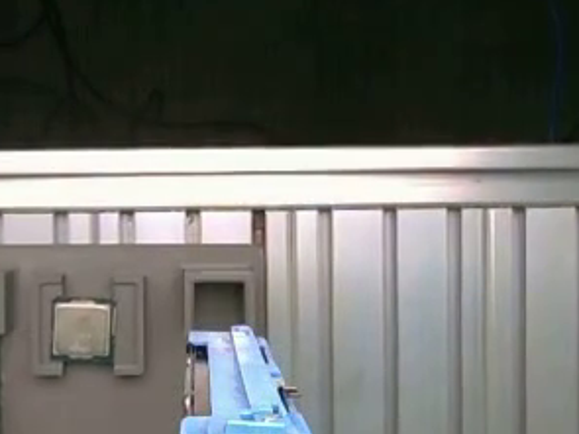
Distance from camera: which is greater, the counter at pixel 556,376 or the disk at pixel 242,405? The farther one is the counter.
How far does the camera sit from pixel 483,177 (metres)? 0.490m, roughly.
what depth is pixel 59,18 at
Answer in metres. Close to 1.271m.
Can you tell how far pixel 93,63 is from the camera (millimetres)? About 1280mm from the camera.
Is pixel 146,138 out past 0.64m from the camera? yes
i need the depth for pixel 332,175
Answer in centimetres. Close to 47.9cm.
